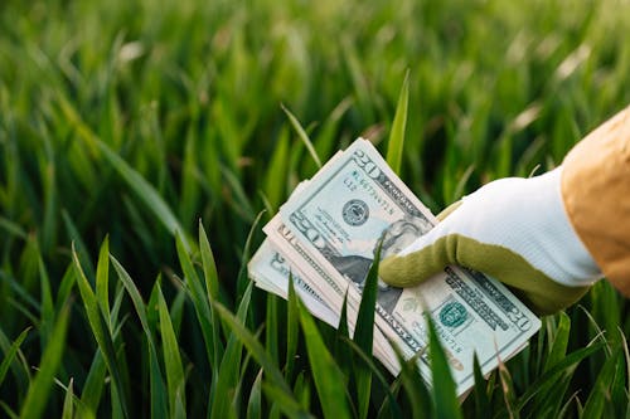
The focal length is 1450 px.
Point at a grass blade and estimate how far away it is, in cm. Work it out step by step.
Position in the image: (100, 330)
Edge pixels: (73, 251), (126, 415)
Size in the image = sqrt((126 - 73)^2 + (415 - 251)^2) = 172 px
Actual size ≈ 9.9 cm
Depth = focal length * actual size / size in the image = 1450 * 9.9 / 172 = 83.5 cm
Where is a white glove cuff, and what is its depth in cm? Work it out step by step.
Position in the image: (566, 240)
Edge pixels: (547, 173), (578, 286)
Size in the image = sqrt((578 - 547)^2 + (286 - 173)^2) = 117 px
Actual size ≈ 6.6 cm
Depth = focal length * actual size / size in the image = 1450 * 6.6 / 117 = 81.8 cm
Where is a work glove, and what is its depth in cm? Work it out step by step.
Position in the image: (505, 244)
Edge pixels: (384, 259), (584, 247)
Size in the image = sqrt((584 - 384)^2 + (259 - 247)^2) = 200 px
Actual size ≈ 11.4 cm
Depth = focal length * actual size / size in the image = 1450 * 11.4 / 200 = 82.7 cm
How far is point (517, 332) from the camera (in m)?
0.86
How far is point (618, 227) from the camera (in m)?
0.79
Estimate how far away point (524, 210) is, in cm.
81.5
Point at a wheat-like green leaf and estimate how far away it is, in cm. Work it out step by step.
Position in the image: (171, 357)
Edge pixels: (159, 282), (178, 415)
Size in the image = sqrt((178 - 159)^2 + (415 - 282)^2) = 134 px
Actual size ≈ 7.7 cm
Depth = focal length * actual size / size in the image = 1450 * 7.7 / 134 = 83.3 cm
